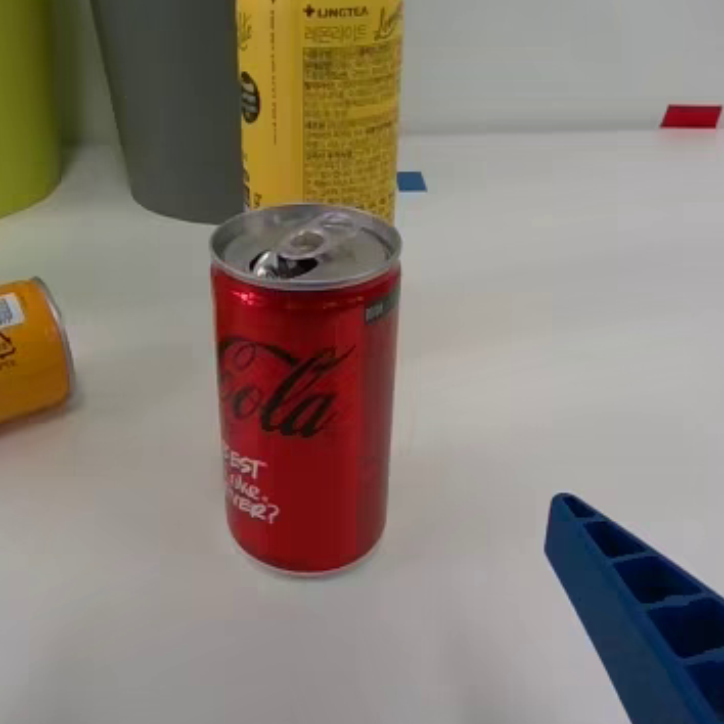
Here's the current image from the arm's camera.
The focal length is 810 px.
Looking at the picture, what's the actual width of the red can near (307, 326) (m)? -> 0.048 metres
